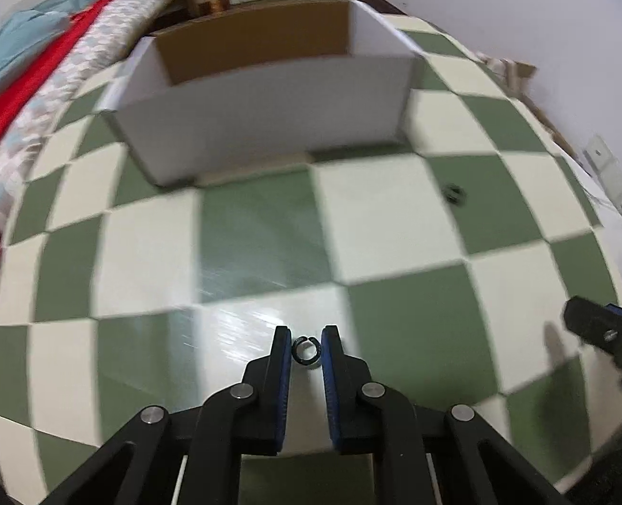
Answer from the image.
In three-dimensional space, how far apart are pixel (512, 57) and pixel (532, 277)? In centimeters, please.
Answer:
roughly 99.9 centimeters
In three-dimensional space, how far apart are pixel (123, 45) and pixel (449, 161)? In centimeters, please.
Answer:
roughly 74.8 centimeters
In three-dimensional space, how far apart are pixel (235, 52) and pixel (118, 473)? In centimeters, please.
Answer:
roughly 27.6 centimeters
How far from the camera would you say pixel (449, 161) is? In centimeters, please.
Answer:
18.2 centimeters.
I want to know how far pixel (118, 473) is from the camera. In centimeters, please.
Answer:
4.0 centimeters, roughly.
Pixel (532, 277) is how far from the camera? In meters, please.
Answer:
The depth is 0.144 meters.
